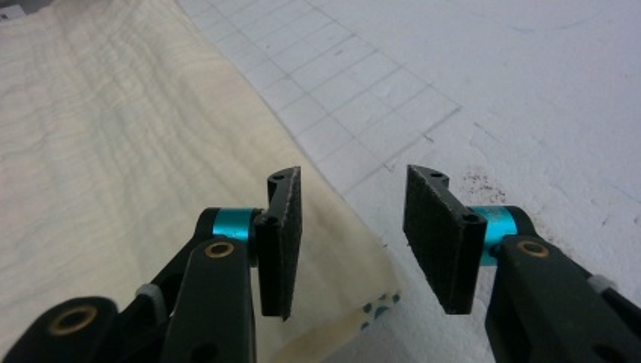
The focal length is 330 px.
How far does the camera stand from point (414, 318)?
0.108m

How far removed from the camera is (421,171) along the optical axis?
0.313 ft

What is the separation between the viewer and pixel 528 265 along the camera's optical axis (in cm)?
6.0

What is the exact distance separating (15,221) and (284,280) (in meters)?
0.158

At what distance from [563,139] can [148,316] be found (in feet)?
0.514

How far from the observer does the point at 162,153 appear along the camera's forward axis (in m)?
0.163

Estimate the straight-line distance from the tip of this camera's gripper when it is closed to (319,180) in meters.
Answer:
0.030

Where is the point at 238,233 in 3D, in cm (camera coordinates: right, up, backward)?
(-1.9, -1.2, -7.5)

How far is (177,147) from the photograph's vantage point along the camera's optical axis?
0.537ft

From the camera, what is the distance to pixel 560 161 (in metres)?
0.129

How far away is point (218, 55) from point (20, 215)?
0.427 feet

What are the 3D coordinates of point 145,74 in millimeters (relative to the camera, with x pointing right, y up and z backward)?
(-106, 64, -198)

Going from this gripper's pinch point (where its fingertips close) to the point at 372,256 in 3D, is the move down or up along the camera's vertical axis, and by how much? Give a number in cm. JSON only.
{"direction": "down", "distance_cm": 2.1}

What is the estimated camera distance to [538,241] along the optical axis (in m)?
0.068

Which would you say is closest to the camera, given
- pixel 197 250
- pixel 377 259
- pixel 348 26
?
pixel 197 250

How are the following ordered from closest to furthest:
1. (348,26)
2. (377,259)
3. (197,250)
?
1. (197,250)
2. (377,259)
3. (348,26)

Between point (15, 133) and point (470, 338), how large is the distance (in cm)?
25.0

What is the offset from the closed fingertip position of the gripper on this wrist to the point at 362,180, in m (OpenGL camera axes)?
(0.009, 0.007, -0.026)

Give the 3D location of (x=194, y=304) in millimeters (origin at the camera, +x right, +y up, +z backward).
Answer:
(-20, -20, -52)

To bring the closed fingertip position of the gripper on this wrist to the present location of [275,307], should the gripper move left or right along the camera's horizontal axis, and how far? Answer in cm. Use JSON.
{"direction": "left", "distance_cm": 1.9}

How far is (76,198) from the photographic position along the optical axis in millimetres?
156

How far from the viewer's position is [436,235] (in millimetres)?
80

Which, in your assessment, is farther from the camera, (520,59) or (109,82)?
(109,82)

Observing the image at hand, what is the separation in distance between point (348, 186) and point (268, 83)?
0.259 ft

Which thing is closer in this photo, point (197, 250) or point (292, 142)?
point (197, 250)

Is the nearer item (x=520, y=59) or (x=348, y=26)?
(x=520, y=59)

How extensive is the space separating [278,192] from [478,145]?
0.318ft
